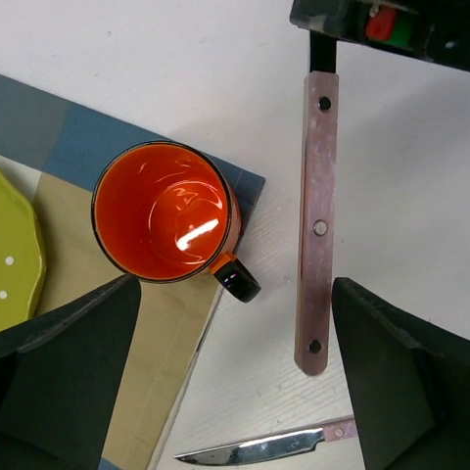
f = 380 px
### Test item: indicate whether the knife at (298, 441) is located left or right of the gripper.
right

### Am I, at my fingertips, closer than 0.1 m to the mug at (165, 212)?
no

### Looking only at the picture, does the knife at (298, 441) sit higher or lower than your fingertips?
lower

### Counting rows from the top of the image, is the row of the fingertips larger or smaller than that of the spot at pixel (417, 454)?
smaller

